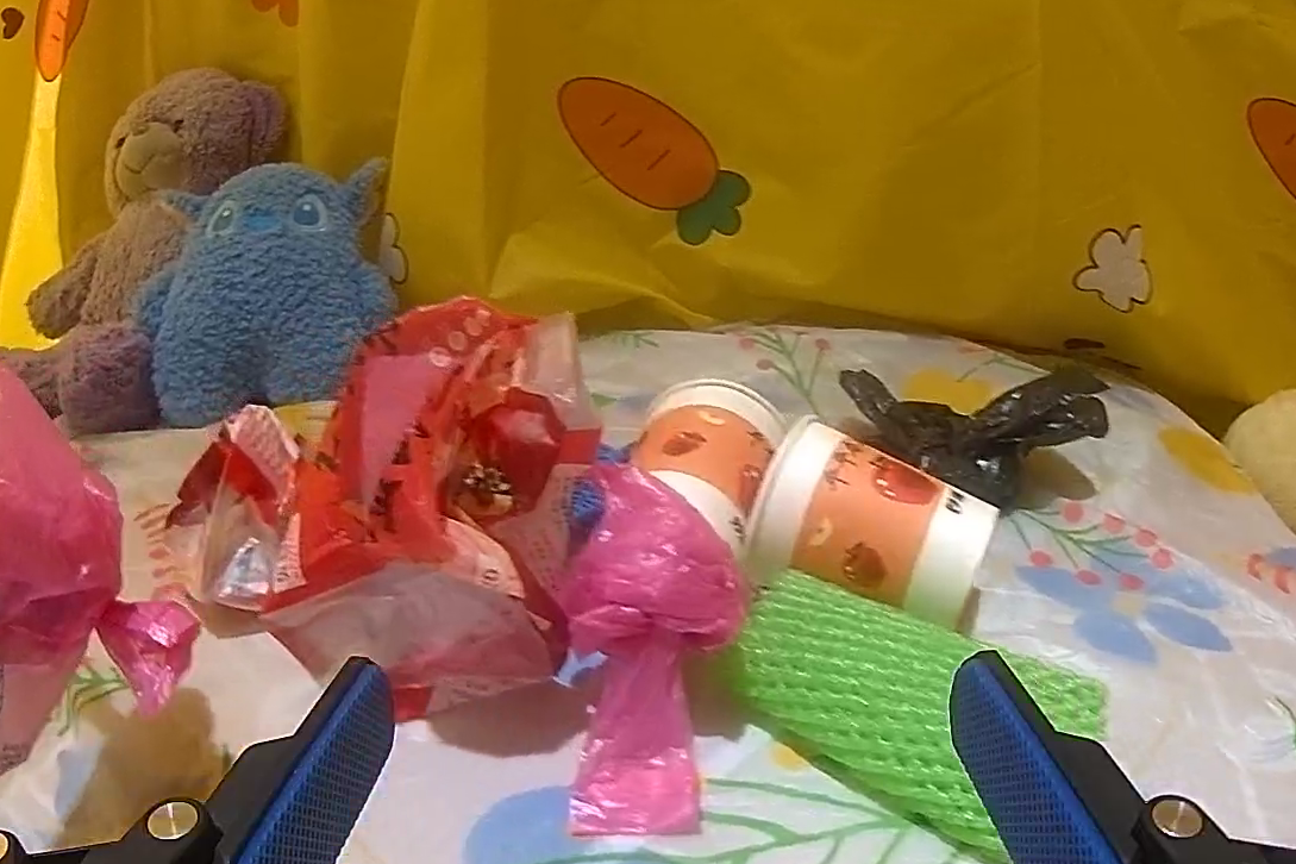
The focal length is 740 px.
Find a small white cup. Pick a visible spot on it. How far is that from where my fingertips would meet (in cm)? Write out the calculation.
Where the fingertips would meet: pixel (674, 677), depth ≈ 12.9 cm
Small white cup: pixel (841, 513), depth ≈ 25.1 cm
Ahead = object depth − fingertip depth = 25.1 − 12.9 = 12.2 cm
Right of the fingertips ≈ 5.9 cm
Down from the fingertips ≈ -2.3 cm
Straight-line distance = √(ahead² + right² + down²) = √(12.2² + 5.9² + (-2.3)²) = 13.7 cm
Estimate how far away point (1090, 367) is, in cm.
50.2
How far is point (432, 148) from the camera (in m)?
0.450
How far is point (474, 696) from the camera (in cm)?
23.8
